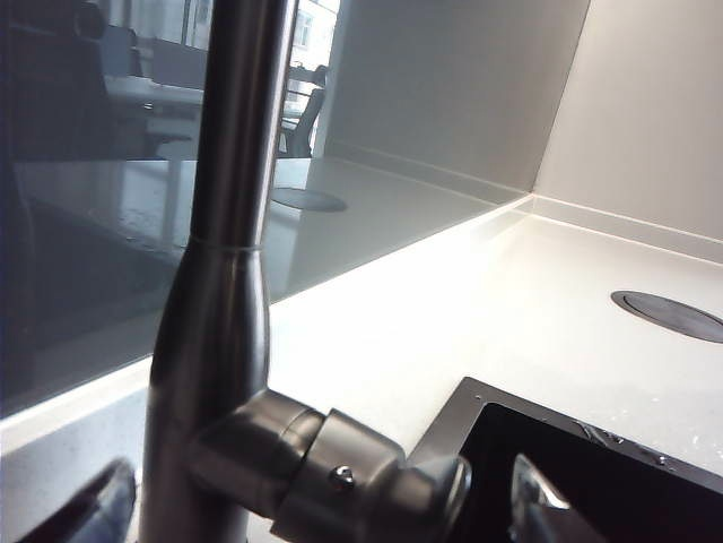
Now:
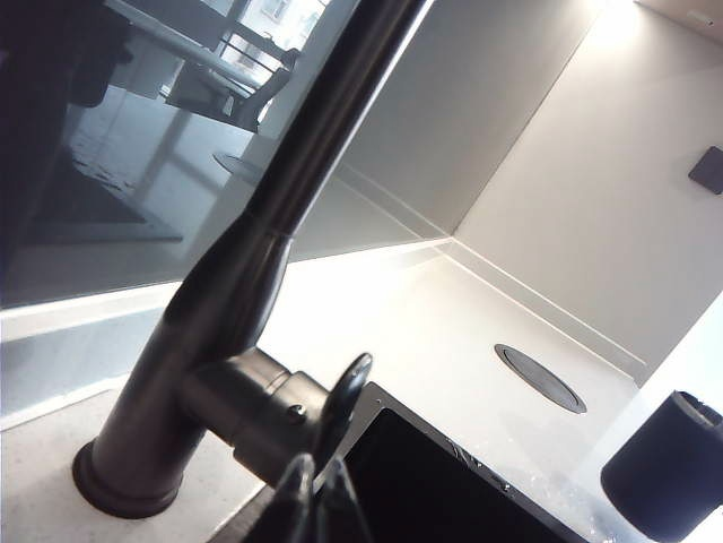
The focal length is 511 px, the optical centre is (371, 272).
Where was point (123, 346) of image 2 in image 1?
hidden
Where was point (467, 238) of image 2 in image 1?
[549, 190]
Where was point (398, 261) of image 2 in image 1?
[475, 237]
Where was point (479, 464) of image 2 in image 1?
[620, 440]
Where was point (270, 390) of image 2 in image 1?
[288, 439]
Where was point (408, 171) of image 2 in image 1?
[451, 138]
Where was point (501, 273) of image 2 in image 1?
[599, 214]
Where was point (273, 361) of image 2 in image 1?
[289, 400]
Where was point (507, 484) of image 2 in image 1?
[663, 456]
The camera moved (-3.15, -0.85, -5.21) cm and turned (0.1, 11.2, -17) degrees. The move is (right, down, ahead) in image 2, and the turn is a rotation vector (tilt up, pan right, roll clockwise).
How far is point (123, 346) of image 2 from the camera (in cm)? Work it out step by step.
Same point in image 1: hidden, so can't triangulate
Depth ~ 28.3 cm
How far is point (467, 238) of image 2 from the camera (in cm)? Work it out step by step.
Same point in image 1: (549, 190)
Lens distortion: small
With the camera's turn undone = (549, 190) rotated by (-0.1, -11.2, 17) degrees = (459, 234)
Disparity in x = 459 - 467 = -8 px, too small to triangulate
Depth ~ 135.8 cm
